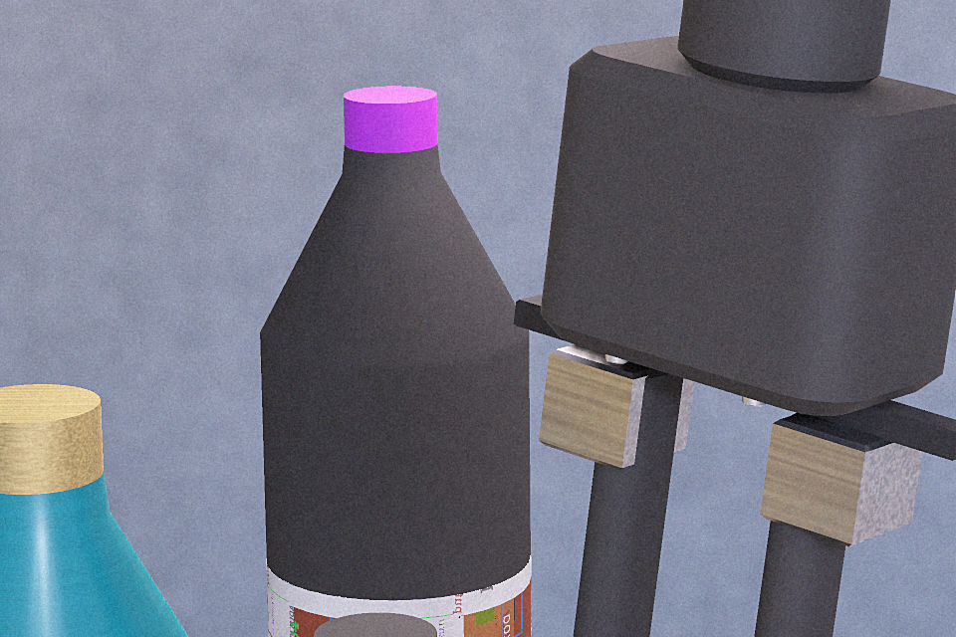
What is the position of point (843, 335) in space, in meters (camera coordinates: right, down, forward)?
(0.071, 0.003, 0.631)

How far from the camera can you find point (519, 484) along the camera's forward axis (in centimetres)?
105.3

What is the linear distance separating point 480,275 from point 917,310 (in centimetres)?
40.1

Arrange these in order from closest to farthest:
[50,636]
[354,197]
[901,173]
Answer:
1. [901,173]
2. [50,636]
3. [354,197]

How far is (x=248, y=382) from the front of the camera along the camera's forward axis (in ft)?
12.162

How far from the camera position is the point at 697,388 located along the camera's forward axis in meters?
3.631

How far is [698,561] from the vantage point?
3.683 meters

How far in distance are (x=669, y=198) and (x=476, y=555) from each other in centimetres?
41.0

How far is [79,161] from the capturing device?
3.669m

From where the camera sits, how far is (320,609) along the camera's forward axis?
3.426 ft

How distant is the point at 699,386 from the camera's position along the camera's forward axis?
3.630 metres

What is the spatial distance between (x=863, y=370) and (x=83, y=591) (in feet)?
0.577

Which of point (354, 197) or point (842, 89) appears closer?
point (842, 89)

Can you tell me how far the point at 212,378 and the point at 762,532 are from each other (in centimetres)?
65.2

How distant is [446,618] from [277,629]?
6.1 centimetres

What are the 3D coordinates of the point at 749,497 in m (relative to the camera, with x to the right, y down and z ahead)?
(0.306, 0.202, 3.655)

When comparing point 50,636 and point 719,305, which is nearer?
point 719,305

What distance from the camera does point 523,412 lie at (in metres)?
1.051

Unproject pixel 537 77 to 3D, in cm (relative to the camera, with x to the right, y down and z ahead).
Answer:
(6.5, -26.6, 356.7)

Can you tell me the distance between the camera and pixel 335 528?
1.034 meters

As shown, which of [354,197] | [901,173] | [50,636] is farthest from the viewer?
[354,197]

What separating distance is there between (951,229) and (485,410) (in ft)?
1.299

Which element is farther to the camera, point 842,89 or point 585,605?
point 585,605
